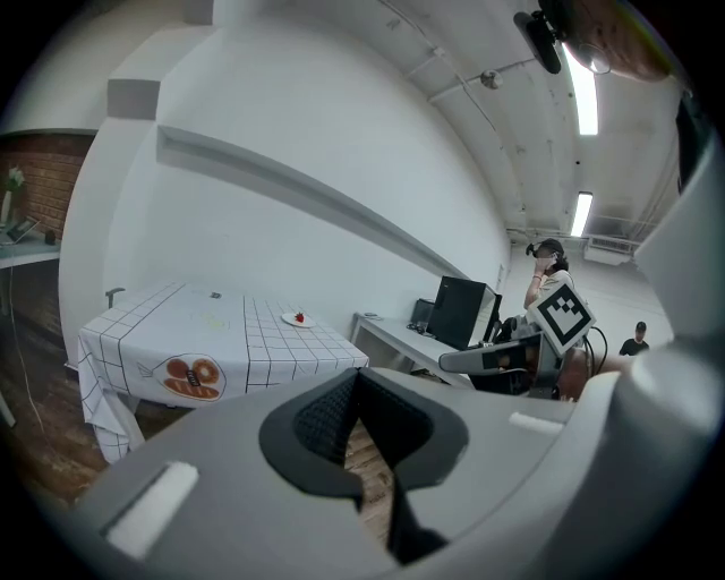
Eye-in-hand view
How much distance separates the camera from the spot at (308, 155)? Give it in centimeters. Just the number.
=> 76.5
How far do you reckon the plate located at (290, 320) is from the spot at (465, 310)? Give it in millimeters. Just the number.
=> 1080
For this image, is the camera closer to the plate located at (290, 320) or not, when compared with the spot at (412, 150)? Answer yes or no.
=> yes
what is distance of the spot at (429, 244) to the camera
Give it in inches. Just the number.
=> 57.6
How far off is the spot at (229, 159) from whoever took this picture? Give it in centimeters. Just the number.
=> 65.3
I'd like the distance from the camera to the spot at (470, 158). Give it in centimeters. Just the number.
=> 179.4
